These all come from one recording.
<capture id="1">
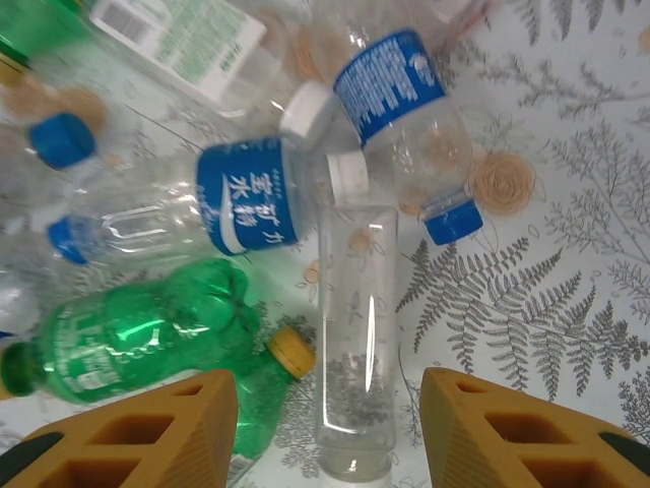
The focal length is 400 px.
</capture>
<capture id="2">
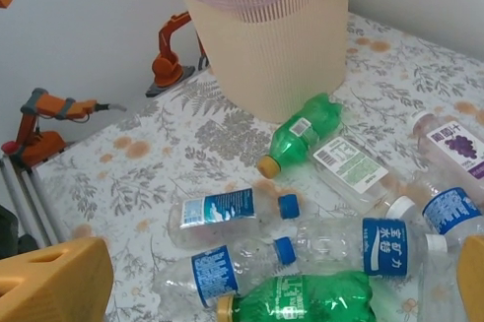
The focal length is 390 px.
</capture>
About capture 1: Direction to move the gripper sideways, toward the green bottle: left.
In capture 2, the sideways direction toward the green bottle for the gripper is right.
